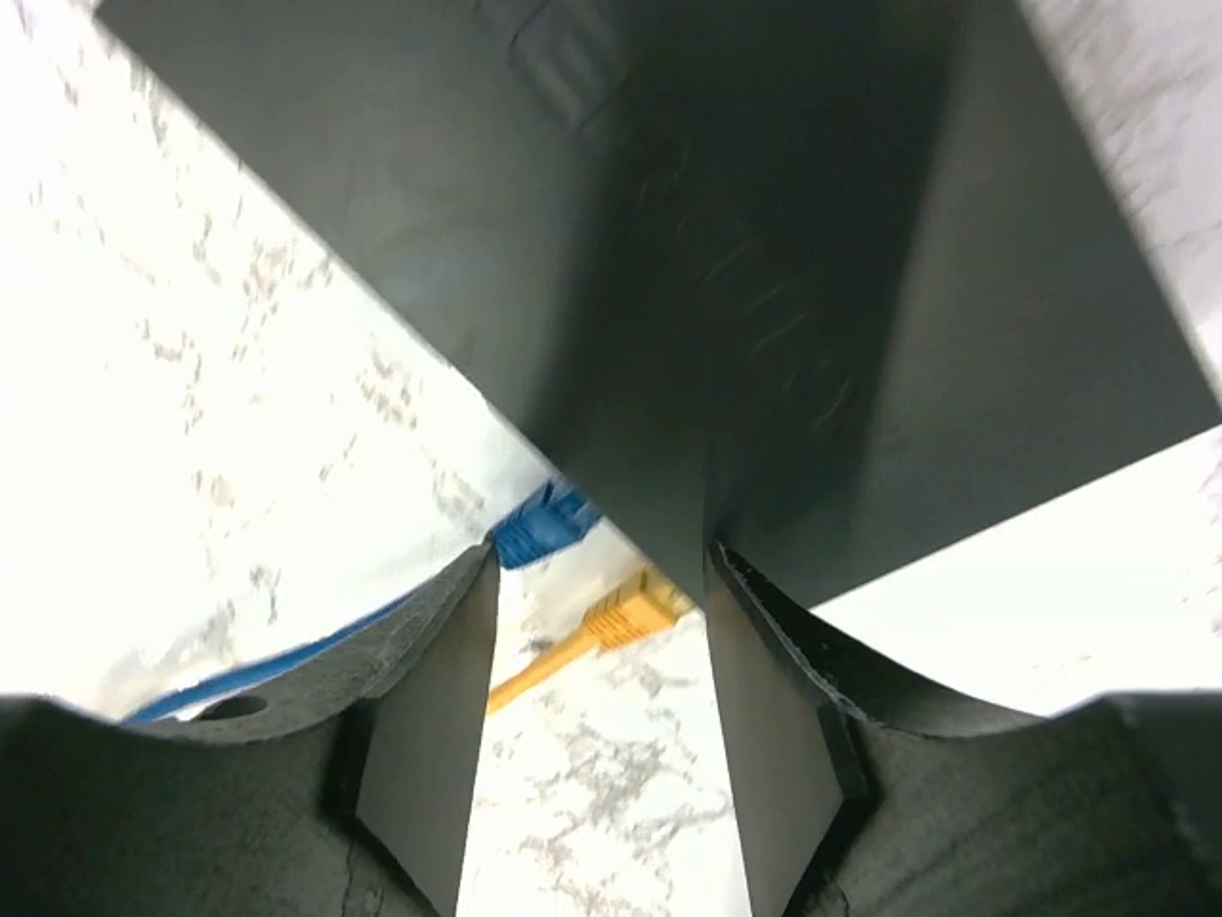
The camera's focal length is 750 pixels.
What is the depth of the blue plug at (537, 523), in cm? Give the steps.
Real size: about 1.4 cm
Opposite edges: (522, 505), (561, 551)
Apparent size = sqrt((561 - 522)^2 + (551 - 505)^2) = 60 px
Distance from the camera = focal length * real size / apparent size = 750 * 1.4 / 60 = 17.5 cm
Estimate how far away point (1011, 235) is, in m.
0.109
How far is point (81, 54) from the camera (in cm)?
13.5
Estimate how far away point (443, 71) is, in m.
0.106
